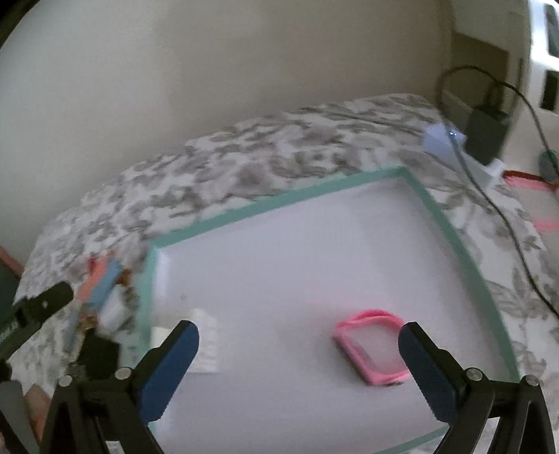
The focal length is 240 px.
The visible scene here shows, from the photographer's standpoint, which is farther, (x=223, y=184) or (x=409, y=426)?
(x=223, y=184)

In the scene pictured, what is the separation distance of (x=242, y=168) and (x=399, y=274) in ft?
0.81

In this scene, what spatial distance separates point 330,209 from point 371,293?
99 millimetres

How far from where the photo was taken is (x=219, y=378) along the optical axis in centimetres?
16.6

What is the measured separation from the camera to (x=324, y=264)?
0.21 metres

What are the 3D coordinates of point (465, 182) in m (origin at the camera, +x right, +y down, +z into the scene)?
(0.222, -0.061, 0.225)

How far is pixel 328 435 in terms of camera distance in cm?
11.9

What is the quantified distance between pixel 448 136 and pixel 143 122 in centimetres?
59.1

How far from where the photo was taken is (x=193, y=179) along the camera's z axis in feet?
1.18

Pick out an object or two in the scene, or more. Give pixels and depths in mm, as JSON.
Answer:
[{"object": "tray", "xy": [468, 257], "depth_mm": 147}, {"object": "pink case", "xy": [372, 346], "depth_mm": 153}]

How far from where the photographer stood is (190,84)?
16.39 inches

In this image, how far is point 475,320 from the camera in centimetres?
13.4

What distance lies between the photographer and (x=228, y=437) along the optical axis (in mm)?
132

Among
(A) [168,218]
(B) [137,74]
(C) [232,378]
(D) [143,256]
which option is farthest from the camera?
(B) [137,74]

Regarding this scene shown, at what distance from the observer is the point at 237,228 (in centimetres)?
25.3

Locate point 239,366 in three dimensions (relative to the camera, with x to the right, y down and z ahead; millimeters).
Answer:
(-34, 112, 170)

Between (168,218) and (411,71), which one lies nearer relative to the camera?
(168,218)

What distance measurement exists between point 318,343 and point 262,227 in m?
0.13
